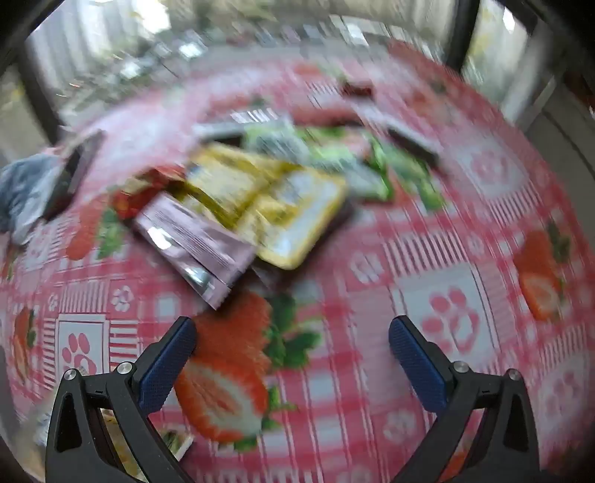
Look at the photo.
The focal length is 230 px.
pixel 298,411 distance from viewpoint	9.7 cm
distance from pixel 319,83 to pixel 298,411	34.2 cm
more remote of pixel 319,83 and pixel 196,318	pixel 319,83
